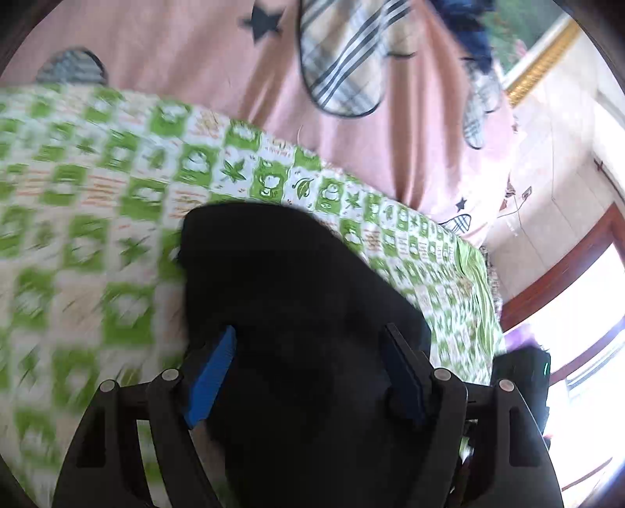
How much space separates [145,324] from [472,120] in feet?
1.750

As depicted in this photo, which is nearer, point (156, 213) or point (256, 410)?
point (256, 410)

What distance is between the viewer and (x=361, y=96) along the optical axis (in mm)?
223

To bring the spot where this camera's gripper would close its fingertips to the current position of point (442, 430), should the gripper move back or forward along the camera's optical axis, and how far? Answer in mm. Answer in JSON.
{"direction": "back", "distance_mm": 84}

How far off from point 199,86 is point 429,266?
44.2 centimetres

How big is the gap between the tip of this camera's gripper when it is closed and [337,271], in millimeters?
44

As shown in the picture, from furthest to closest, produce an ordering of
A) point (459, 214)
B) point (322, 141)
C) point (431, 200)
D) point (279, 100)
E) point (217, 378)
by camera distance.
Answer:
point (459, 214) > point (431, 200) > point (322, 141) > point (279, 100) > point (217, 378)

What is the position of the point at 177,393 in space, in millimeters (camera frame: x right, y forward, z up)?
(-44, 64, -44)

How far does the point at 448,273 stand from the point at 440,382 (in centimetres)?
47.0

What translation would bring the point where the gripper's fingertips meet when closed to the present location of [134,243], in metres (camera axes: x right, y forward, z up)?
(-0.125, 0.011, 0.049)

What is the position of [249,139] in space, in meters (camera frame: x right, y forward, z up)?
(-0.059, 0.216, 0.124)

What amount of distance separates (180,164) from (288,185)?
116 mm

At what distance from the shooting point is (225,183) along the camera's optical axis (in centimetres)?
21.6

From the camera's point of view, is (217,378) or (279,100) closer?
(217,378)

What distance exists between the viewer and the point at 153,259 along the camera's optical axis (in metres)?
0.148

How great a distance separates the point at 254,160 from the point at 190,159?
65 millimetres

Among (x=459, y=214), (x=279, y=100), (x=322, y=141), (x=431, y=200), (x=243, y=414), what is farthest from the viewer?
(x=459, y=214)

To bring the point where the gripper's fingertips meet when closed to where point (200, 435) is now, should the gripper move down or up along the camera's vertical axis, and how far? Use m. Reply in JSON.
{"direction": "down", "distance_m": 0.074}

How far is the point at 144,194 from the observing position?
160 mm

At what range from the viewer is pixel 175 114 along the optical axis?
0.560 ft

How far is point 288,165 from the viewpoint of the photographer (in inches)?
9.69

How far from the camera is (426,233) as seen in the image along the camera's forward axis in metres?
0.432

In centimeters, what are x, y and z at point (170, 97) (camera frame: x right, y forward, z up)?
(-13.6, 16.9, 16.5)

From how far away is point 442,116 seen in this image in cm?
28.9

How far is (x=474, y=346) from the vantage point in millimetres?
393

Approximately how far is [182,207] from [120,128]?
10.7 centimetres

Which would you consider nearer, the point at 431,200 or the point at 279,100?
the point at 279,100
